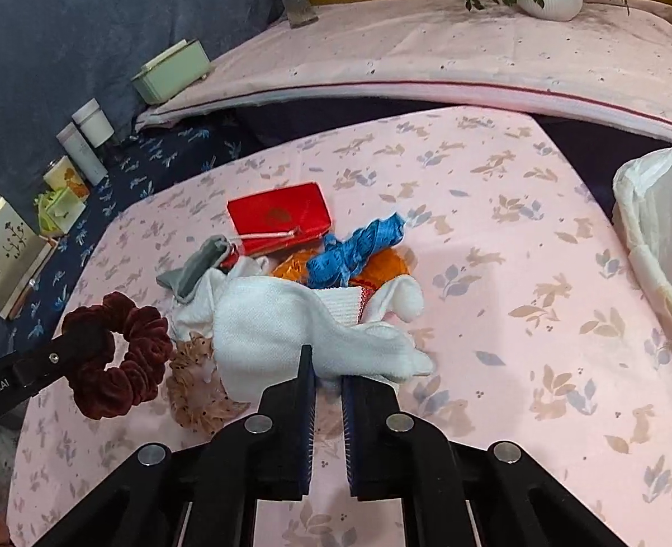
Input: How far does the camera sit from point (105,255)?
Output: 45.4 cm
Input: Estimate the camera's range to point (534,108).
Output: 32.9 cm
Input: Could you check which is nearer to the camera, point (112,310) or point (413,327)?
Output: Point (112,310)
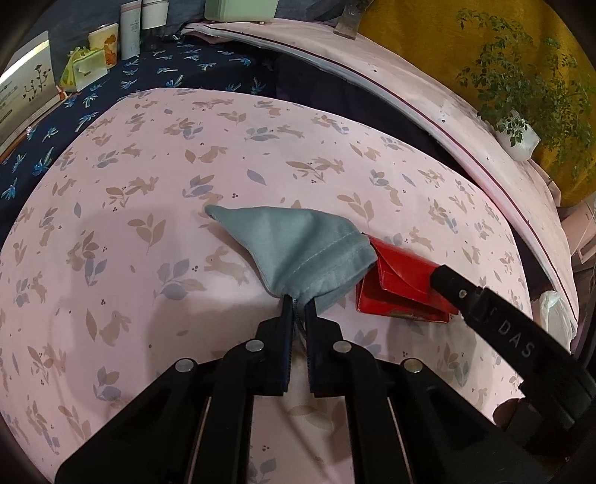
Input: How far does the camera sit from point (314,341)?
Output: 8.1 cm
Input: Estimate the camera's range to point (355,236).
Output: 13.4 cm
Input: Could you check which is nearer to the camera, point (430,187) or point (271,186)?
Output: Point (271,186)
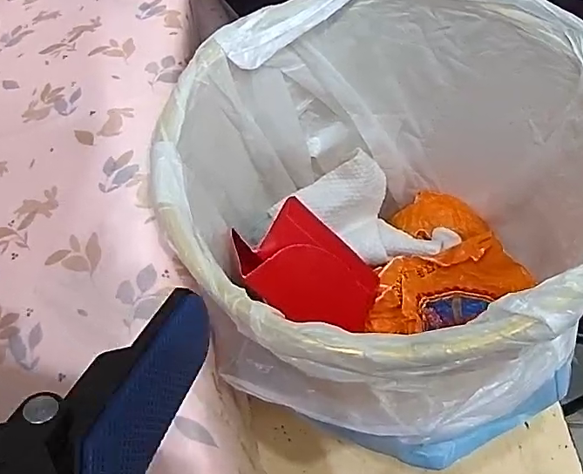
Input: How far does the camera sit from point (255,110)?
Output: 33.7 cm
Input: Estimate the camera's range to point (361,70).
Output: 36.3 cm
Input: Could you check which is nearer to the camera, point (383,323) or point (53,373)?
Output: Point (53,373)
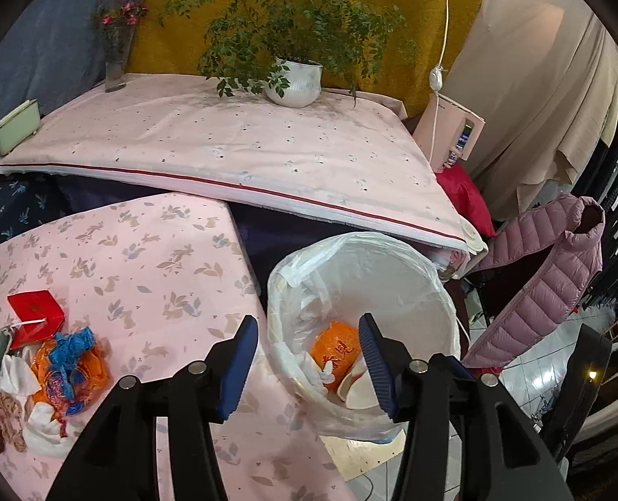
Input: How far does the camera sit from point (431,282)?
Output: 32.8 cm
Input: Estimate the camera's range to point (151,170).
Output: 32.8 cm
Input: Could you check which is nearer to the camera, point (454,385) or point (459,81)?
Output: Point (454,385)
